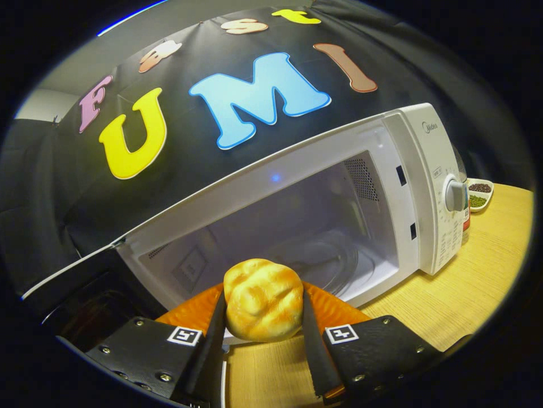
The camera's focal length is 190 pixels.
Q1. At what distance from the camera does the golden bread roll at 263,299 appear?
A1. As far as I can tell, the golden bread roll at 263,299 is 99 millimetres from the camera.

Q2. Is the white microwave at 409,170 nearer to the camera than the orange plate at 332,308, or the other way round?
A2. In the comparison between the orange plate at 332,308 and the white microwave at 409,170, the closer to the camera is the orange plate.

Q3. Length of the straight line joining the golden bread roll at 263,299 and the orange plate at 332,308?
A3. The 3D distance between the golden bread roll at 263,299 and the orange plate at 332,308 comes to 43 millimetres.

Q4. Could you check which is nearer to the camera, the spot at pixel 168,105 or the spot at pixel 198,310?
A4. Comparing how far the spot at pixel 168,105 and the spot at pixel 198,310 are from the camera, the nearer is the spot at pixel 198,310.

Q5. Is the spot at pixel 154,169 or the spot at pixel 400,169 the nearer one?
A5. Comparing the spot at pixel 154,169 with the spot at pixel 400,169, the nearer to the camera is the spot at pixel 400,169.

